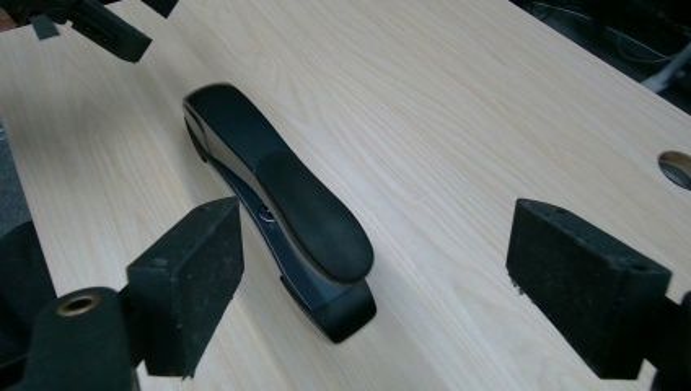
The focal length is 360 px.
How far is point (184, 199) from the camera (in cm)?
29.6
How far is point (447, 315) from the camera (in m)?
0.259
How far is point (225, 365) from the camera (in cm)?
23.3
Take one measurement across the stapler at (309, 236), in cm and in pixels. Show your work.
Real size ≈ 21.8 cm
Edges: (208, 85), (366, 321)
Size in pixels = sqrt((366 - 208)^2 + (321 - 85)^2) = 284 px
